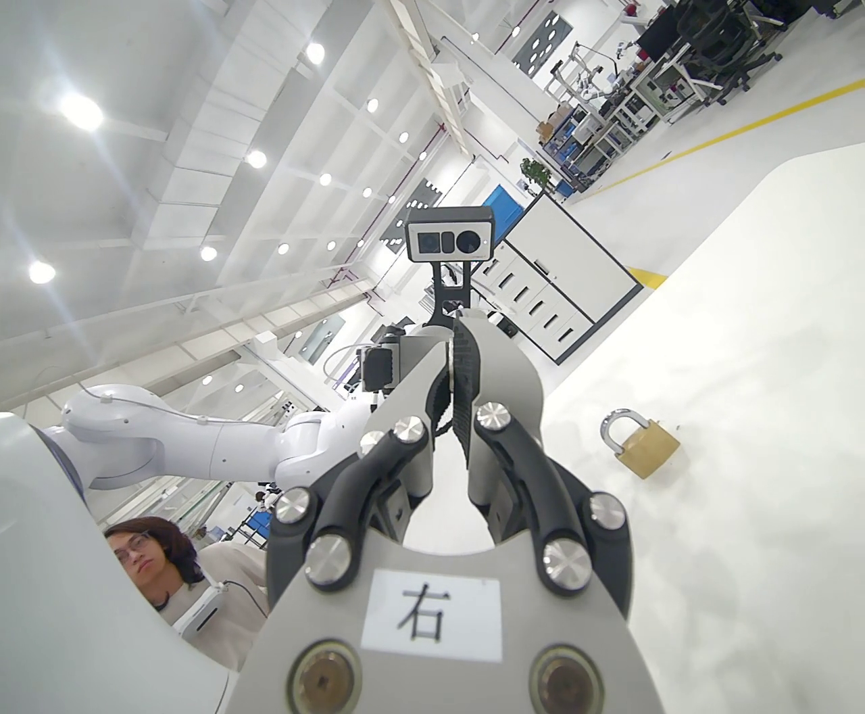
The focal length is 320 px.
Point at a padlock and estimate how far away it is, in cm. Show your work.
Pixel: (645, 450)
Edge pixels: (618, 459), (653, 420)
Apparent span = sqrt((653 - 618)**2 + (459 - 420)**2) = 52 px
Actual span ~ 4.5 cm
Distance from the camera = focal length * actual span / apparent span = 320 * 4.5 / 52 = 27.7 cm
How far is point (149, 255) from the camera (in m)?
3.278
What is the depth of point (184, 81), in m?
2.384
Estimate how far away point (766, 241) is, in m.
0.319
